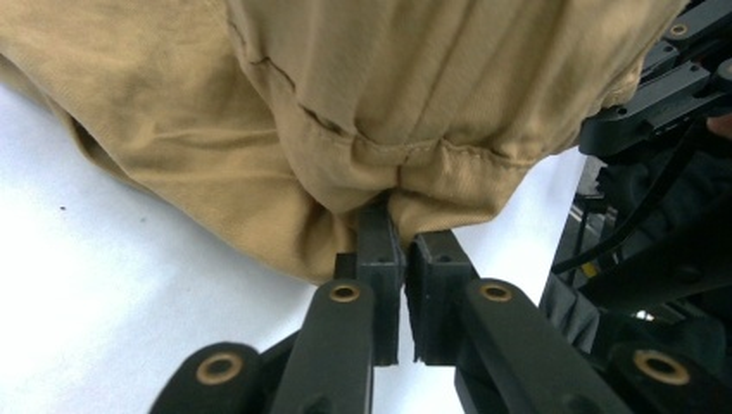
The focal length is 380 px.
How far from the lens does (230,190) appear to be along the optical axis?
10.9 cm

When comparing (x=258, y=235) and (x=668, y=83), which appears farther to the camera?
(x=668, y=83)

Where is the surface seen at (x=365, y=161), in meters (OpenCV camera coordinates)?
(0.000, -0.011, 0.086)

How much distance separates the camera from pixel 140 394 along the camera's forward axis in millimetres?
105

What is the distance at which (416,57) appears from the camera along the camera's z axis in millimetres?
66

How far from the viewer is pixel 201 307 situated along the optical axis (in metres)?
0.12

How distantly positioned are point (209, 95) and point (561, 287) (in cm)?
28.4

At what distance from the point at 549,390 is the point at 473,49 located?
0.176 ft

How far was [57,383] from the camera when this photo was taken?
0.324 feet

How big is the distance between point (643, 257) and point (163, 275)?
0.45 metres

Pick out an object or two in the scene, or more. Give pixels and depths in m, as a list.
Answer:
- cloth (389,85): 0.071 m

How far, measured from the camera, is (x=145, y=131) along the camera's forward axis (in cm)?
11.0

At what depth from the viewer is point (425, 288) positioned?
7.7cm

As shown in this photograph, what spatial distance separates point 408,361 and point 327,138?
0.306 ft

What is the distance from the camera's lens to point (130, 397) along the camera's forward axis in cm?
10.3

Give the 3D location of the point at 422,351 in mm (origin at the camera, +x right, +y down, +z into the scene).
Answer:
(12, 31, 81)

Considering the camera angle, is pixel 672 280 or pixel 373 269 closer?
pixel 373 269

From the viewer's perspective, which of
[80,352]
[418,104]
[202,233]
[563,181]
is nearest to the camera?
[418,104]
